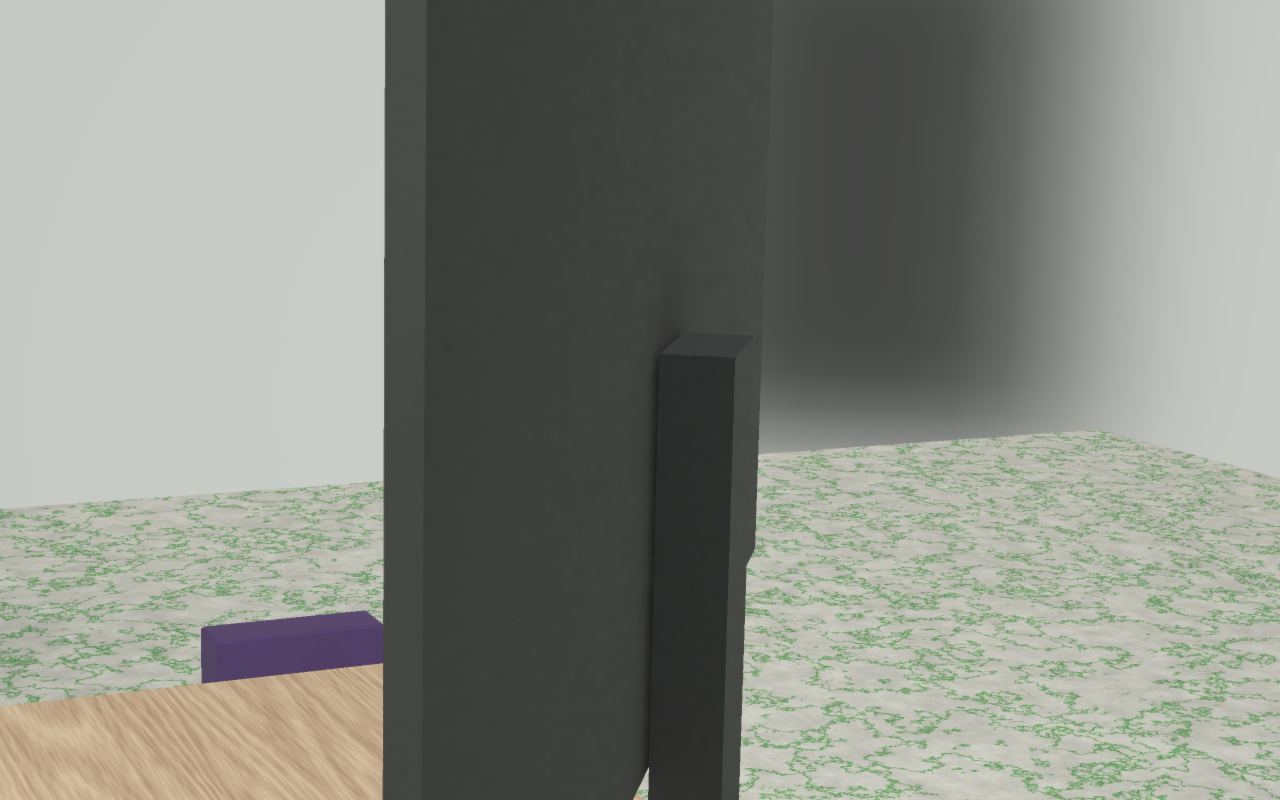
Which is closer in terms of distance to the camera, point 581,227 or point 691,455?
point 581,227

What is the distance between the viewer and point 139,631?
4110 millimetres

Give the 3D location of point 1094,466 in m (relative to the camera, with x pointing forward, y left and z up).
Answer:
(6.035, -1.331, -0.195)

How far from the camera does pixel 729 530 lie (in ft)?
2.226

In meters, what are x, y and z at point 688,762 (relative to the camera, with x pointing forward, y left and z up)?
(0.694, -0.016, -0.122)

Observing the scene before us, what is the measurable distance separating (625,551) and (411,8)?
282mm

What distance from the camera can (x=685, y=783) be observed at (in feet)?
2.280

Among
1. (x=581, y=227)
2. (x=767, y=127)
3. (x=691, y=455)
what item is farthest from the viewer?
(x=767, y=127)

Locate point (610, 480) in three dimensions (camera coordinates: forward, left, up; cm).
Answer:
(60.2, 0.9, -2.4)

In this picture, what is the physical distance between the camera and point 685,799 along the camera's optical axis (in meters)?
0.696

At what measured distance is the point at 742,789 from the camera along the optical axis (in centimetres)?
330.3

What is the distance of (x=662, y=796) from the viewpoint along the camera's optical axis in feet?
2.287

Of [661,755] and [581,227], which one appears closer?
[581,227]

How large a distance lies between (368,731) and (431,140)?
2.641 ft

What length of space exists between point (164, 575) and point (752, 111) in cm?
382.8

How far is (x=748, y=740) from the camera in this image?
354.1 cm

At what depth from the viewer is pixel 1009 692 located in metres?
3.846

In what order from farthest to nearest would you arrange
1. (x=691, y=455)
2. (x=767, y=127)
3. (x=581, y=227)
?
(x=767, y=127)
(x=691, y=455)
(x=581, y=227)

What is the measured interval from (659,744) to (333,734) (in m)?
0.489

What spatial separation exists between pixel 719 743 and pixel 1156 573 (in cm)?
426.0

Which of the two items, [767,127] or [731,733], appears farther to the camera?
[767,127]

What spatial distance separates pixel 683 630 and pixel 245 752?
1.626 feet

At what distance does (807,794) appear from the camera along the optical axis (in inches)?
129.42
